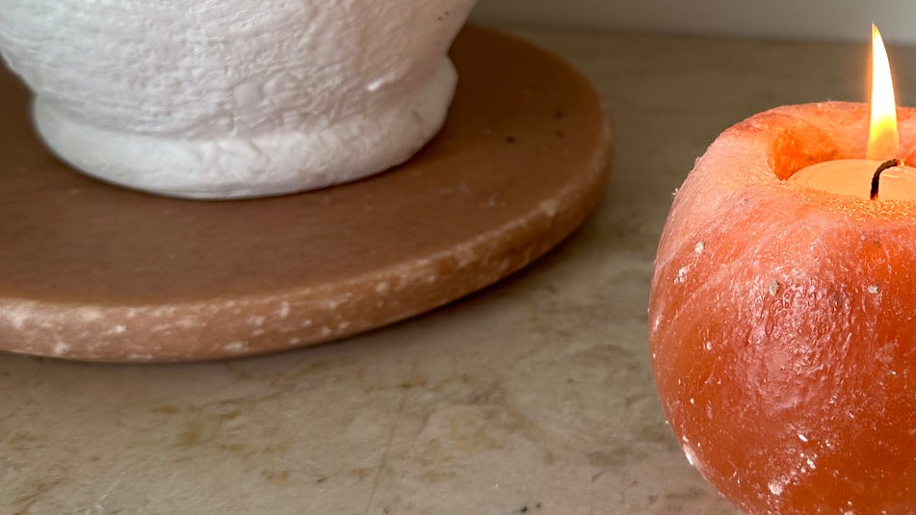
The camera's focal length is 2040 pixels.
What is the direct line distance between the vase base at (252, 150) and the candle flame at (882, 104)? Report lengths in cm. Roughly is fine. 17 cm
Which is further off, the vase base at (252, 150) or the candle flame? the vase base
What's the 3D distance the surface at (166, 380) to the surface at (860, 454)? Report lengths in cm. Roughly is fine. 18 cm
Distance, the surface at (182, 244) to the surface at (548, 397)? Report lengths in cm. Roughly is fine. 10 cm
